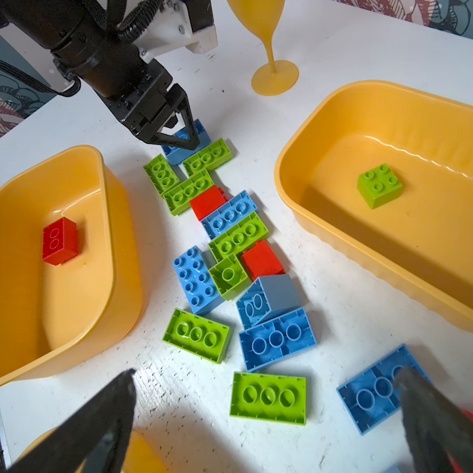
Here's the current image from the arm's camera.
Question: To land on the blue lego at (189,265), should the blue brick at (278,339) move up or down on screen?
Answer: up

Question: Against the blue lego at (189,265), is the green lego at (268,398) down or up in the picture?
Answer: down

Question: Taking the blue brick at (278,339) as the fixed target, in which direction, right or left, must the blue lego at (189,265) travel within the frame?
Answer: right

